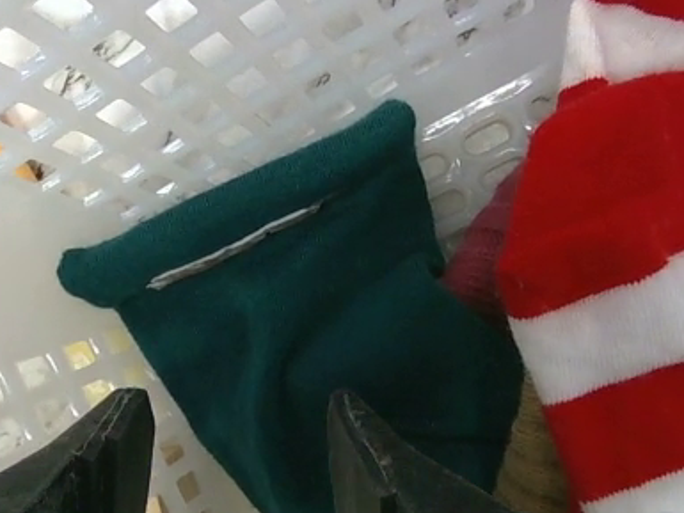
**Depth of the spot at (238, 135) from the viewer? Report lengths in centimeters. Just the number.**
14.5

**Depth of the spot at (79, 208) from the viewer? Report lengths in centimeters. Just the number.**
14.3

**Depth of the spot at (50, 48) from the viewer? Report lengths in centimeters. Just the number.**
10.2

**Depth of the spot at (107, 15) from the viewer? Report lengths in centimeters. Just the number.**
10.1

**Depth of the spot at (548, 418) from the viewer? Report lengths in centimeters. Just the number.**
10.6

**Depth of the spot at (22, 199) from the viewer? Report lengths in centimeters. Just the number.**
13.0

